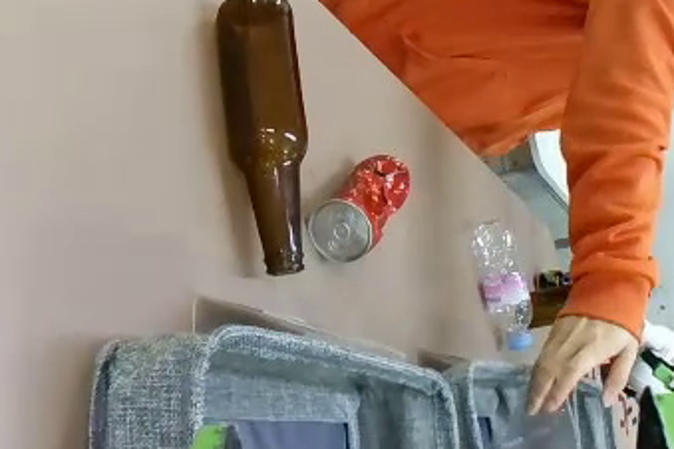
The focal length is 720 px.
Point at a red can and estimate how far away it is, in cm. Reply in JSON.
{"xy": [348, 223], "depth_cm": 53.7}
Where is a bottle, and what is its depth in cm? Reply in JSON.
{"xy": [265, 116], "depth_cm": 46.3}
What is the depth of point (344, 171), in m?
0.622
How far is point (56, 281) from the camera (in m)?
0.324
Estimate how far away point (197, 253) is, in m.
0.426
